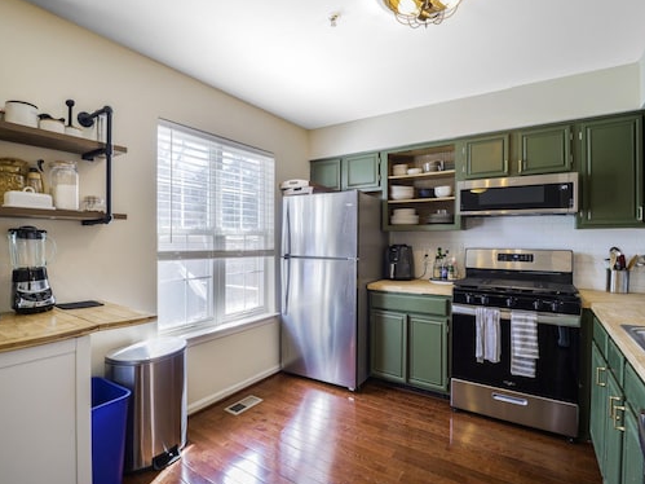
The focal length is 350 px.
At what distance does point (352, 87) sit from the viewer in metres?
2.92

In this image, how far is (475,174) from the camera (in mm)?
3130

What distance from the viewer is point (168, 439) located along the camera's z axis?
204 cm

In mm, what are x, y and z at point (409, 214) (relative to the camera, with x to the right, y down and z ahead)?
(828, -270, 3474)

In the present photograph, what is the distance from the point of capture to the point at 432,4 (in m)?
1.69

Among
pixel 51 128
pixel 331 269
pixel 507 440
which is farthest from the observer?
pixel 331 269

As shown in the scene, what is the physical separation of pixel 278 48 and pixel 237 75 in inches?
20.3

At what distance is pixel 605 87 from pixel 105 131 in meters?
3.41

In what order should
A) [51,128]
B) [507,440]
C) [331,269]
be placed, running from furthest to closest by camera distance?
[331,269] → [507,440] → [51,128]

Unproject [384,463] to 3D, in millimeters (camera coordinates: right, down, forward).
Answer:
(360, 1310, 2121)

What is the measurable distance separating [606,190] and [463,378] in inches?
68.5

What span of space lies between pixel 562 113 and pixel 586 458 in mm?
2386

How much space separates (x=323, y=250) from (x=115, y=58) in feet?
6.85

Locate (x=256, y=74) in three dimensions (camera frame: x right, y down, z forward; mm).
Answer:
(-506, -1267, 2648)

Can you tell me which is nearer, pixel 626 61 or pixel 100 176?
pixel 100 176

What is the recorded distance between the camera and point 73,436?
140cm

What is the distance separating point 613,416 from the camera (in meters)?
1.63

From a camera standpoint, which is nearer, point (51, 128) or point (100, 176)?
point (51, 128)

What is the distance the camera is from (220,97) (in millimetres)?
2890

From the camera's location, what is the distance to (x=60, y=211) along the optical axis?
5.53 ft

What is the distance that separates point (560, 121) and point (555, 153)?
245mm

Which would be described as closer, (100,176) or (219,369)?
(100,176)

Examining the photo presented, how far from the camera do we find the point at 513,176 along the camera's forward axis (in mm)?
2985
